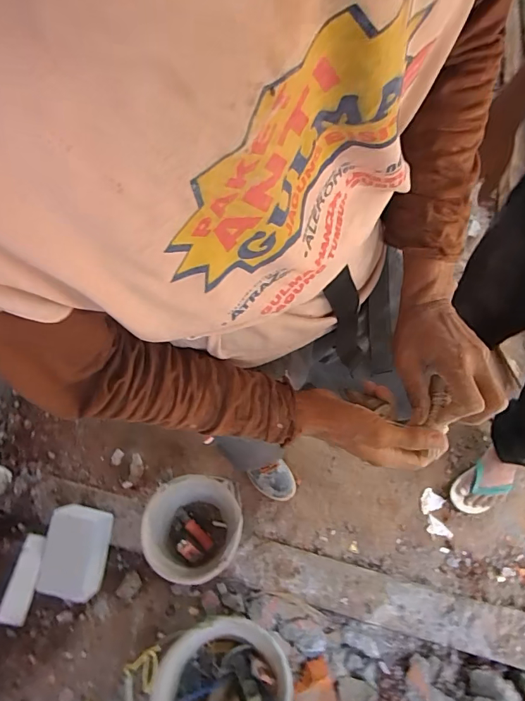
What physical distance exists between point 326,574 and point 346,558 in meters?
0.075

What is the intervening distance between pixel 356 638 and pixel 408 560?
0.808ft

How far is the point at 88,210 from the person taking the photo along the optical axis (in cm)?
19.9

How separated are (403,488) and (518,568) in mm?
355

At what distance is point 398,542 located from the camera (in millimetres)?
1196

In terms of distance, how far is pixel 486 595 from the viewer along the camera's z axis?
112.4 centimetres

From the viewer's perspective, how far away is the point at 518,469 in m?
1.301

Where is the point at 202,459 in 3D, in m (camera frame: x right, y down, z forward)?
(-0.187, 0.336, 1.295)

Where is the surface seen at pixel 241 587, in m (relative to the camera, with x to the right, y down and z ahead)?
(-0.058, 0.628, 1.107)

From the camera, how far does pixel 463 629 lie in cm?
106.4

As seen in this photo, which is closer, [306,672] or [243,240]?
[243,240]

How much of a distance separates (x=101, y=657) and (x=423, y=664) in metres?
0.808

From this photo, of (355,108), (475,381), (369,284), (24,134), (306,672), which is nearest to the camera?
(24,134)

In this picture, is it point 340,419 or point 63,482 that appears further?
point 63,482

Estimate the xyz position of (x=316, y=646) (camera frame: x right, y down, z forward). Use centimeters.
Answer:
(13.3, 74.1, 105.3)

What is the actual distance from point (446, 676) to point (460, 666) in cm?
4.6

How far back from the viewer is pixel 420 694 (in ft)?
3.277

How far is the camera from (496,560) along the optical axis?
119.8 cm

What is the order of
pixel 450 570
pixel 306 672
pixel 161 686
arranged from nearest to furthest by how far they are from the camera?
1. pixel 161 686
2. pixel 306 672
3. pixel 450 570

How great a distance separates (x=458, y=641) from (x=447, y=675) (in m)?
0.083

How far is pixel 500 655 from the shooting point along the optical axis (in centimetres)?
103.5

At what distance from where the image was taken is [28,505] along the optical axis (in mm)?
1167
